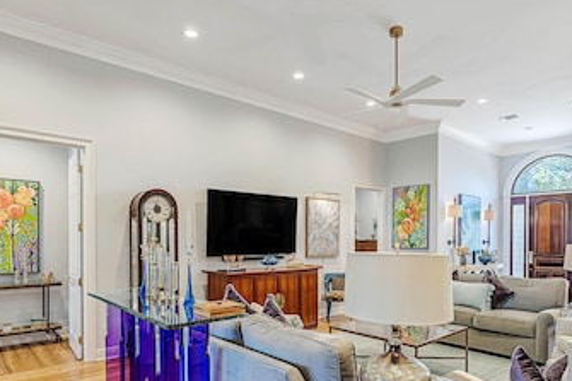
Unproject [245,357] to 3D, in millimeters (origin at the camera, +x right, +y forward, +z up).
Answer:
(-204, 2062, -859)

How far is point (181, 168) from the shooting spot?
16.8ft

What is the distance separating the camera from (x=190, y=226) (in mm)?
5073

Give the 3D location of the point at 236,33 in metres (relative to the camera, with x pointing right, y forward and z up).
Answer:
(-0.45, 4.25, 1.43)

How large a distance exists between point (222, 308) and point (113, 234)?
263cm

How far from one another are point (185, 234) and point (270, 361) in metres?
3.22

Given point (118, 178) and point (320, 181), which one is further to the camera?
point (320, 181)

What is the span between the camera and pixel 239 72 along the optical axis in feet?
17.1

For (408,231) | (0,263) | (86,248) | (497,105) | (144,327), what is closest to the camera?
(144,327)

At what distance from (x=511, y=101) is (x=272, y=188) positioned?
3581 millimetres

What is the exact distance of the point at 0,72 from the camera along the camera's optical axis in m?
4.03

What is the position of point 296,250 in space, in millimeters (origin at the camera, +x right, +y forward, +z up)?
(167, 6285, -943)

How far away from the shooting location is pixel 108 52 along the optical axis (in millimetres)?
4612

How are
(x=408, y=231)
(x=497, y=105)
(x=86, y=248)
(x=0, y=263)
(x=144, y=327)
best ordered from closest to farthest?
(x=144, y=327) → (x=86, y=248) → (x=0, y=263) → (x=497, y=105) → (x=408, y=231)

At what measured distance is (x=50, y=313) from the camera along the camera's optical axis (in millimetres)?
5348

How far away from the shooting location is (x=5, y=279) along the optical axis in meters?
5.12

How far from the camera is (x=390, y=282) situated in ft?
5.33

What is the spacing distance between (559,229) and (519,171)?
1.40 metres

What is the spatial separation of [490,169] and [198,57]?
650 centimetres

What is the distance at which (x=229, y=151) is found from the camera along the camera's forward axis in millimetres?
5595

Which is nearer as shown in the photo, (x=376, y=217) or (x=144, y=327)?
(x=144, y=327)

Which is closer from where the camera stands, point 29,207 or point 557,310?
point 557,310

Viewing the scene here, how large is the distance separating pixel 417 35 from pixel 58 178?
4.59m
